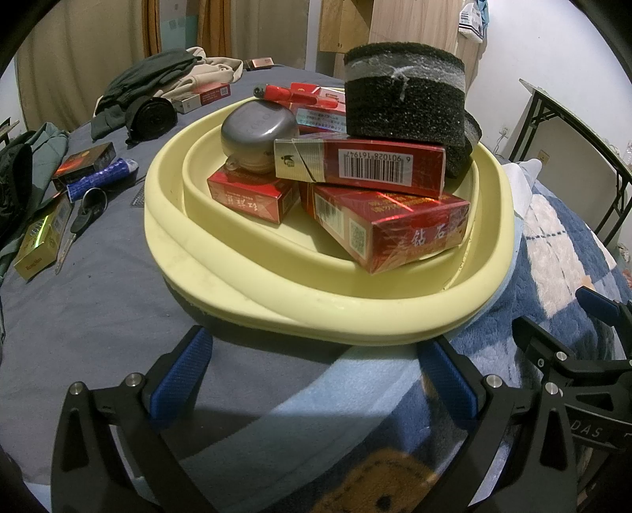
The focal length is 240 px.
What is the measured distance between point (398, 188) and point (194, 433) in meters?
0.143

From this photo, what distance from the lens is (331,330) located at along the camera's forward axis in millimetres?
75

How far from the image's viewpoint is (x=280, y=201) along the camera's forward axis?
0.129 metres

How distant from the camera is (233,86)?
0.341m

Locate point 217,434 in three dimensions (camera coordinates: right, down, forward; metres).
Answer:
(-0.041, 0.075, 0.080)

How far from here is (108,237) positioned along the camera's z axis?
0.452 ft

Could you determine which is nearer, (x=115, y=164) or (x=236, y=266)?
(x=236, y=266)

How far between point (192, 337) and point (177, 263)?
0.103ft

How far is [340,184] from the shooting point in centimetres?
11.2

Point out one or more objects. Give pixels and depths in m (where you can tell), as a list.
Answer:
- red lighter (283, 94): 0.119 m
- red carton (205, 97): 0.277 m
- dark box (85, 162)
- gold box (40, 241)
- pale yellow basin (277, 312): 0.077 m
- blue tube (101, 178)

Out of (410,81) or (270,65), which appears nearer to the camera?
(410,81)

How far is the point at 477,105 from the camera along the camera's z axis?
4.800 feet

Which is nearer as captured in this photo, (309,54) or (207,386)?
(207,386)

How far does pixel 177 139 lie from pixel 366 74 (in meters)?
0.139

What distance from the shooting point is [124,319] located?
106 mm

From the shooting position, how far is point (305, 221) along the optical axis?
5.64 inches

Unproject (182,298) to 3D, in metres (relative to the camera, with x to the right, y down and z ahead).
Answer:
(-0.070, 0.020, 0.117)

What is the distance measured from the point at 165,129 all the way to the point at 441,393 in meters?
0.361
